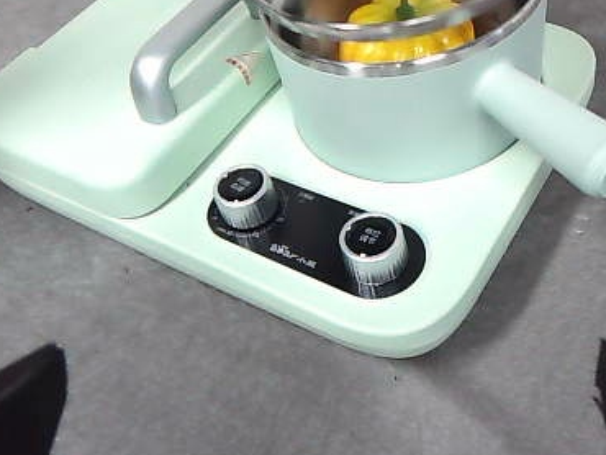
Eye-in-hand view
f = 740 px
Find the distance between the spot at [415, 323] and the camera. It's about 35.7 centimeters away.
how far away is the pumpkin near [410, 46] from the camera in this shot That's 35.5 centimeters.
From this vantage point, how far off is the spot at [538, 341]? Approximately 39.6 centimeters.
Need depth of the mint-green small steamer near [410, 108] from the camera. 37.0 centimeters, roughly.
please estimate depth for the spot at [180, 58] Somewhere near 44.0 centimeters.
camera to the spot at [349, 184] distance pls Somewhere near 42.3 centimeters.
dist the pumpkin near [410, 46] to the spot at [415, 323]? About 13.5 centimeters.
